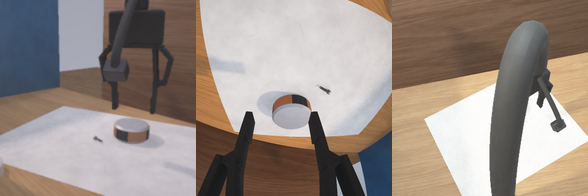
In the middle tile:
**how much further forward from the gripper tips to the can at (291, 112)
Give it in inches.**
2.4 in in the pointing direction.

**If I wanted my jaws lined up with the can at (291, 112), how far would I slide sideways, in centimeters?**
1.9 cm right, roughly.

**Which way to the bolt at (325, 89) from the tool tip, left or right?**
The answer is right.

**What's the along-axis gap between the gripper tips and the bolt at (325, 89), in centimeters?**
Around 8.7 cm forward.

